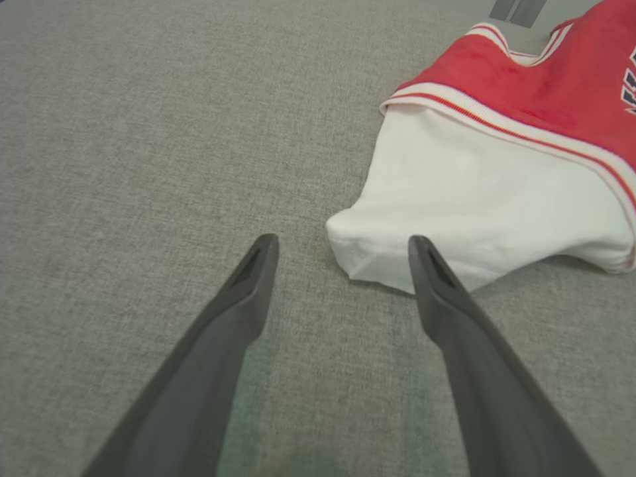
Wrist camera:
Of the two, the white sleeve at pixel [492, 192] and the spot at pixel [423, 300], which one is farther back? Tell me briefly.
The white sleeve at pixel [492, 192] is further away.

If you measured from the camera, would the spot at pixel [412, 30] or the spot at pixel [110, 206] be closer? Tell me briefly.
Pretty sure it's the spot at pixel [110, 206].

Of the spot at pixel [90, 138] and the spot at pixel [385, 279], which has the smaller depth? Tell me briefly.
The spot at pixel [385, 279].

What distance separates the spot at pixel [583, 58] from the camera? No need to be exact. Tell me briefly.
I'd say 7 inches.

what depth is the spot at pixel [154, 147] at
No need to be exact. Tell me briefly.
Somewhere near 6 inches.

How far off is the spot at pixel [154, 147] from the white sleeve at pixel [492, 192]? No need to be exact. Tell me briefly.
My estimate is 6 inches.

